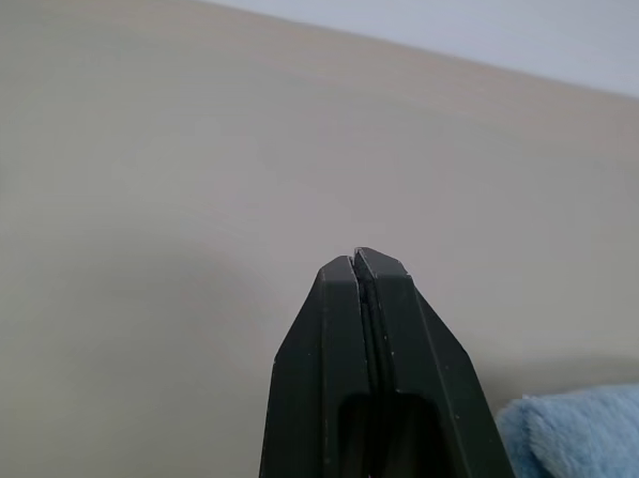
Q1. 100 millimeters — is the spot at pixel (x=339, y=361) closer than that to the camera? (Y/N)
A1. Y

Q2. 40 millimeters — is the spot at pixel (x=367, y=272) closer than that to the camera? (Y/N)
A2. N

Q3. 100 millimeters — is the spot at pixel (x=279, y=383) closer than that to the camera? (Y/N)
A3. Y

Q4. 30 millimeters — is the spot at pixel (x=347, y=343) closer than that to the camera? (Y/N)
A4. N

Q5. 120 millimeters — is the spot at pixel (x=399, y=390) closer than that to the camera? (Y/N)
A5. Y

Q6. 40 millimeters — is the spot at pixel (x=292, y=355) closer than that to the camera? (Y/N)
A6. N

